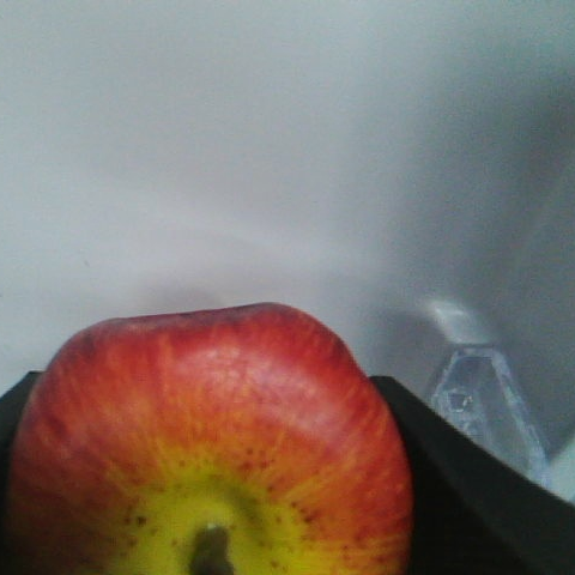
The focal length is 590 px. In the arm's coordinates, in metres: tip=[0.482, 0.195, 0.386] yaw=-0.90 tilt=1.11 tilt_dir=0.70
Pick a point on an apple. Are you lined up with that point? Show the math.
Apple: at (209, 443)
Where the gripper would land if lowered straight down: (213, 414)
Gap right in the picture: about 0.000 m
Gap up in the picture: about -0.021 m
Picture right, in the arm's axes = (cos(yaw), sin(yaw)) = (cos(-0.90), sin(-0.90)) = (0.622, -0.783)
Picture up, in the arm's axes = (-sin(yaw), cos(yaw)) = (0.783, 0.622)
Move = gap right * picture right + gap up * picture up = 0.000 * (0.622, -0.783) + (-0.021) * (0.783, 0.622) = (-0.016, -0.013) m
Target = tip + move = (0.482, 0.195) + (-0.016, -0.013) = (0.466, 0.182) m
Distance to move = sqrt((-0.016)^2 + (-0.013)^2) = 0.021 m
Lined up (within 0.02 m)? 0.021 >= 0.02, so no
